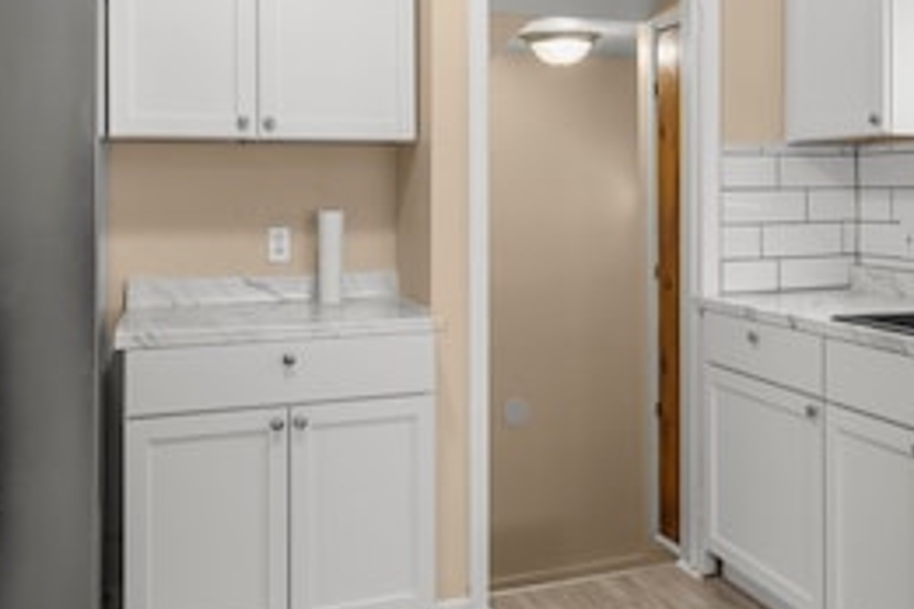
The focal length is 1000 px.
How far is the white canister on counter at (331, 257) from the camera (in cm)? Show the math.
Opposite edges: (330, 208), (329, 307)
True size ≈ 30.4 cm
Apparent size = √((330 - 329)² + (307 - 208)²) = 99 px
Distance = focal length × true size / apparent size = 1000 × 30.4 / 99 = 307.1 cm
